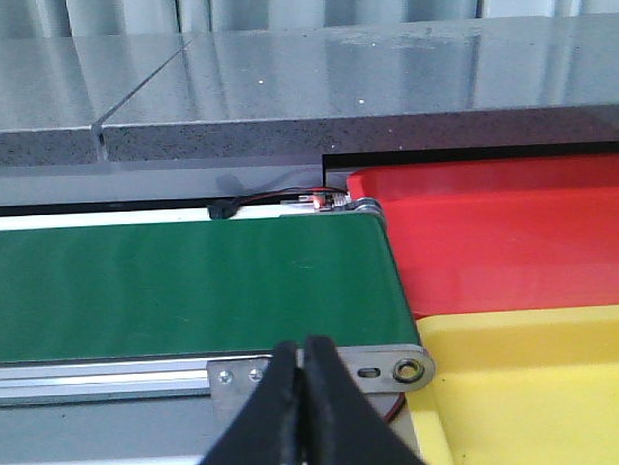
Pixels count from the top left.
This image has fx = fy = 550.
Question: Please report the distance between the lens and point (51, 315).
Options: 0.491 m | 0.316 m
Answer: 0.316 m

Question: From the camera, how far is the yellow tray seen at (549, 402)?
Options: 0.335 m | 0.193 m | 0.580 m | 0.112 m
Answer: 0.335 m

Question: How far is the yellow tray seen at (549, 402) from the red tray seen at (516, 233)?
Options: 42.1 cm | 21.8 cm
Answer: 21.8 cm

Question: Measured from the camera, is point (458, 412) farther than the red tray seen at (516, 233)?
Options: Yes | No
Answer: No

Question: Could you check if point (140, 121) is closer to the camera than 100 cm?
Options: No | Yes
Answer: Yes

